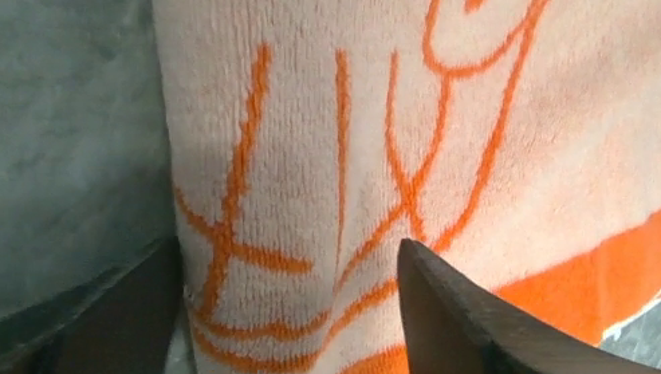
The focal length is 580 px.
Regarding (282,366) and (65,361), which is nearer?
(65,361)

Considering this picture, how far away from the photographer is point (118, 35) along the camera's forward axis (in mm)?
135

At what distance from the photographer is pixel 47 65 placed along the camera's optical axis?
0.416 feet

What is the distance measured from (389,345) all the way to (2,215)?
117 millimetres

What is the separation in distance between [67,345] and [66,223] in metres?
0.063

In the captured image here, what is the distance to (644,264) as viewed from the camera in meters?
0.279

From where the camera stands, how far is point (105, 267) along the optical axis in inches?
5.58

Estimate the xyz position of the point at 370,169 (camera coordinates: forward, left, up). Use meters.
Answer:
(0.161, -0.011, 0.005)

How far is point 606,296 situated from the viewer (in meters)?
0.257

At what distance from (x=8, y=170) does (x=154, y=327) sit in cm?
4.8

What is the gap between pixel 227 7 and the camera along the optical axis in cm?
12.1

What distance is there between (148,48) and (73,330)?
0.079 m

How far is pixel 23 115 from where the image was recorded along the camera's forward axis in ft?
0.412

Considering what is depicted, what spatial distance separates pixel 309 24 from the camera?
5.16 inches

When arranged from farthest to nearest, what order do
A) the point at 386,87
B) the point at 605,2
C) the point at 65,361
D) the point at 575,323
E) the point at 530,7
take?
the point at 575,323 > the point at 605,2 > the point at 530,7 > the point at 386,87 > the point at 65,361

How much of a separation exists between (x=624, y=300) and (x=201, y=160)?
224 millimetres

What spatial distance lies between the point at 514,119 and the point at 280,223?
101 mm

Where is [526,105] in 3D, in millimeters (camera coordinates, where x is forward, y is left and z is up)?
(202, -67, 28)

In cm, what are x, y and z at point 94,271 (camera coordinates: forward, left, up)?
(14.0, 5.8, -2.1)

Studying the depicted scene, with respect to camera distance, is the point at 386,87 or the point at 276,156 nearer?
the point at 276,156

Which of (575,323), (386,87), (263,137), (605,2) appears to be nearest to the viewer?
(263,137)

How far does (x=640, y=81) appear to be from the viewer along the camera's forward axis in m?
0.245

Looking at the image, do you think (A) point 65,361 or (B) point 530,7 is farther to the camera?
(B) point 530,7
